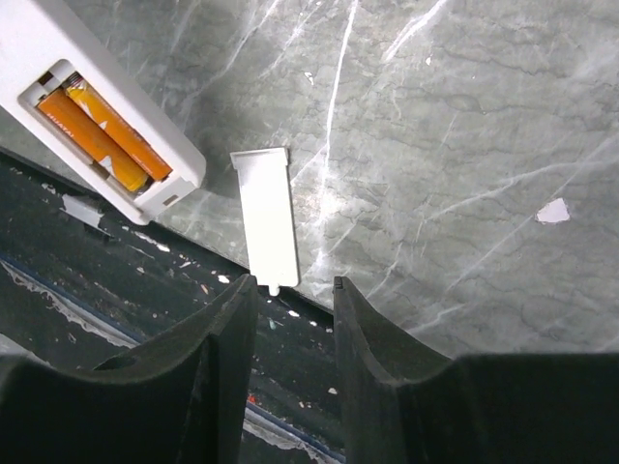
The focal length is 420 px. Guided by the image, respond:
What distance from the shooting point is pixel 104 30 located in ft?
0.651

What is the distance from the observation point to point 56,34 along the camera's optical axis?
0.419 ft

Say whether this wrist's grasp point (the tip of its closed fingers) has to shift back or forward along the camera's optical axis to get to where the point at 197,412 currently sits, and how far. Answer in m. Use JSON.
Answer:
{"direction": "back", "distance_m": 0.079}

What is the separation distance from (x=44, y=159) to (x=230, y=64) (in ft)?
0.433

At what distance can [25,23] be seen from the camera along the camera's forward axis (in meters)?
0.125

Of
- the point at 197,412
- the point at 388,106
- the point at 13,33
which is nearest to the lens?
the point at 197,412

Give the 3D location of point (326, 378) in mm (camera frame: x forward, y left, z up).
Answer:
(196, -8, -68)

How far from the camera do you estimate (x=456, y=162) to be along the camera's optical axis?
0.154 meters

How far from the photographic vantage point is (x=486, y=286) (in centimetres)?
16.0

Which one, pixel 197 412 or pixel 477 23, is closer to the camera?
pixel 197 412

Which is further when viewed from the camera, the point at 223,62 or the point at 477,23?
the point at 223,62

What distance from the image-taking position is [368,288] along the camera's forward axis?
0.179 meters

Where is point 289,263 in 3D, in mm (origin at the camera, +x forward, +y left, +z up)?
(189, 9, -14)

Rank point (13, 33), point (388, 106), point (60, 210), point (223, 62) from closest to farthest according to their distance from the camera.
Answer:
point (13, 33), point (388, 106), point (223, 62), point (60, 210)

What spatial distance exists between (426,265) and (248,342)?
3.13 inches

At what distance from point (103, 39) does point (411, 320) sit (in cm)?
19.3

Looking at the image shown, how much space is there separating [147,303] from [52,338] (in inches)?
3.30

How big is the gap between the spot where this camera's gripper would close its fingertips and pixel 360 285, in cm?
4.1

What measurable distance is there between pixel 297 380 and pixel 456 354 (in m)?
0.076

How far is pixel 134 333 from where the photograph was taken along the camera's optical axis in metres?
0.237

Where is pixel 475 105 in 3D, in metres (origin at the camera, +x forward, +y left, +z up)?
(0.147, -0.058, 0.044)

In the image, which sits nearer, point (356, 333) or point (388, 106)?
point (356, 333)

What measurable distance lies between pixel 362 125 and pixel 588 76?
0.248ft

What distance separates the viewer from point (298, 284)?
7.52 inches

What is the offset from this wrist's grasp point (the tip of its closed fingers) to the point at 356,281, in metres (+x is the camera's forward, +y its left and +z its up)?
(0.030, -0.026, -0.003)

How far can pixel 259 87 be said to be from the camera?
175 mm

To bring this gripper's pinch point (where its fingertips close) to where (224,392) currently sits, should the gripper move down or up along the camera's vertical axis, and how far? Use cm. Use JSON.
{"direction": "down", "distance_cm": 1.7}
